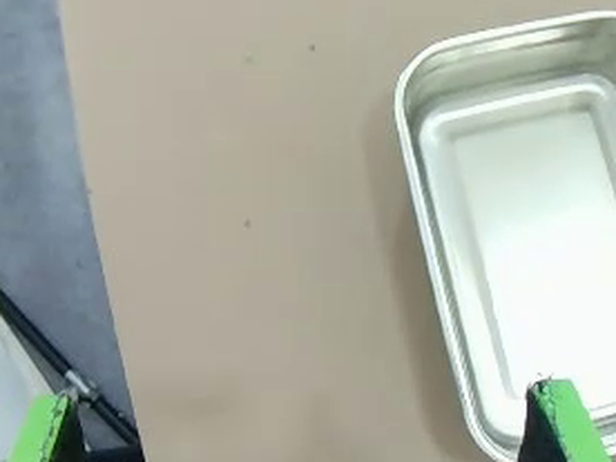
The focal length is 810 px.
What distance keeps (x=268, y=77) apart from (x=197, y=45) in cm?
4.3

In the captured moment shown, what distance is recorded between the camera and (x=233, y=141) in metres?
0.398

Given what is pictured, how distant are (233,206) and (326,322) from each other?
7.2cm

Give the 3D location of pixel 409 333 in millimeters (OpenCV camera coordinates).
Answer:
(47, 48, 371)

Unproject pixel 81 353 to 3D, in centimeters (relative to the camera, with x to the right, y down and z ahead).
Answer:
(-37.9, 20.7, 131.3)

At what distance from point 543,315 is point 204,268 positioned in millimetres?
162

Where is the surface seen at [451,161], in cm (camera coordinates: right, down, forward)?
(6.9, -3.3, 38.4)

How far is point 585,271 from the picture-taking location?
0.367 m

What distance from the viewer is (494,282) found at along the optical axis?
0.371 meters

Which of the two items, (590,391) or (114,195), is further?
(114,195)

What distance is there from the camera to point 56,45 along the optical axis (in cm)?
141.7

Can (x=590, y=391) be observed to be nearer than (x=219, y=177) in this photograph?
Yes

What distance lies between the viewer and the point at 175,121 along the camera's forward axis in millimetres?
403

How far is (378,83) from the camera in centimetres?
39.5

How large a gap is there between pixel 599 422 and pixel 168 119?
257 millimetres

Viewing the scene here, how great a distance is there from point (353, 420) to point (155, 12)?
23.3 centimetres

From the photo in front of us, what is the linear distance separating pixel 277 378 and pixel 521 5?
22.3 centimetres

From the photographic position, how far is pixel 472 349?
366mm

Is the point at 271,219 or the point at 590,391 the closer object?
the point at 590,391

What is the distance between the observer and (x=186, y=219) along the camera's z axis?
393 mm

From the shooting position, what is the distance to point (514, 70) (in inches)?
14.91
